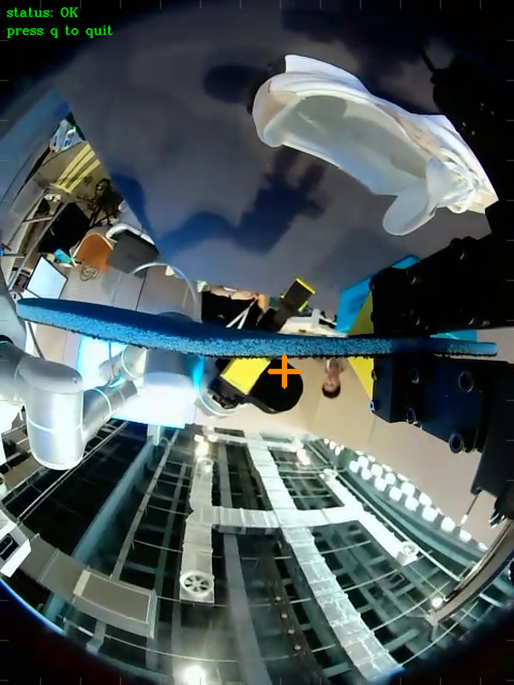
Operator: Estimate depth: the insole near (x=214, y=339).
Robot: 0.06 m
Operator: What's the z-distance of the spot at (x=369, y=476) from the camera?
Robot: 5.37 m
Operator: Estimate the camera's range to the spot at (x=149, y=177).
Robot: 0.30 m
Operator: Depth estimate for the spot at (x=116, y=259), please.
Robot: 1.16 m
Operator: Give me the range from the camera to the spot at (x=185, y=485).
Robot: 5.29 m
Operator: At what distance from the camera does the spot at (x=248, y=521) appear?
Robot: 4.05 m
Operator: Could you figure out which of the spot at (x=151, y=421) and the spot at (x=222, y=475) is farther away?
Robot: the spot at (x=222, y=475)
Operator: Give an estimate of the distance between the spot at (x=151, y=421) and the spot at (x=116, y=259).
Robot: 1.30 m
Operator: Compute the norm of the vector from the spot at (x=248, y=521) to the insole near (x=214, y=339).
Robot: 5.72 m
